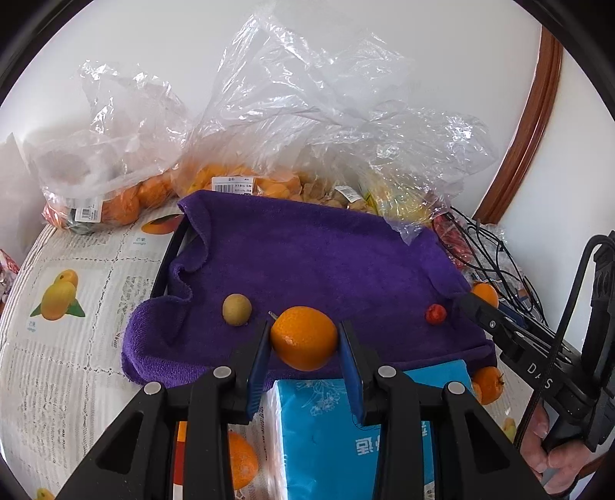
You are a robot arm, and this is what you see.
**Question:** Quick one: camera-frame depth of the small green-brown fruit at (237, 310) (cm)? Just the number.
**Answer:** 17.6

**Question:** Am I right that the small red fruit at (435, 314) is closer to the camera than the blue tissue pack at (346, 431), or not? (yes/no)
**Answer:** No

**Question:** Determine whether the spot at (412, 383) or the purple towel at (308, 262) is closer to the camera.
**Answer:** spot at (412, 383)

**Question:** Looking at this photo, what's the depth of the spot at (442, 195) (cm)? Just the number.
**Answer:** 20.4

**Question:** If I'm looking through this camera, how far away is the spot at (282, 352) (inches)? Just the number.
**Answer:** 4.2

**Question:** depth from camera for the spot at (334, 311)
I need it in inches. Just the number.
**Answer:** 8.8

